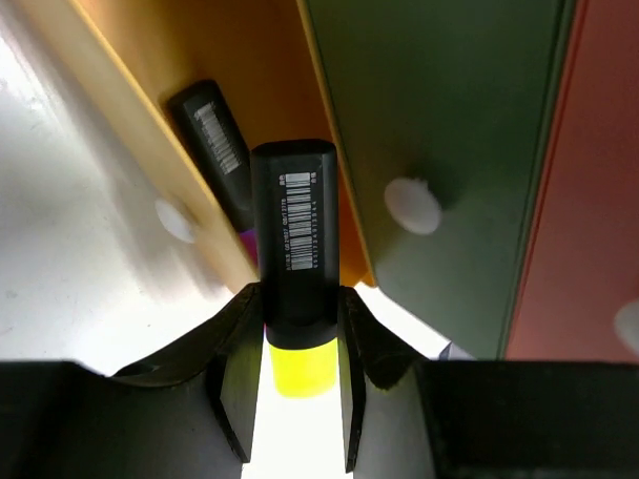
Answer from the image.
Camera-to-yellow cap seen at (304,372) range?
About 15.3 cm.
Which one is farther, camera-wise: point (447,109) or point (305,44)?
The more distant is point (305,44).
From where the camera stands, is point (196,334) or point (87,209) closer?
Point (196,334), it seems.
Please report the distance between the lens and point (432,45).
It's about 9.8 cm away.
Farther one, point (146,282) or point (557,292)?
I'd go with point (146,282).
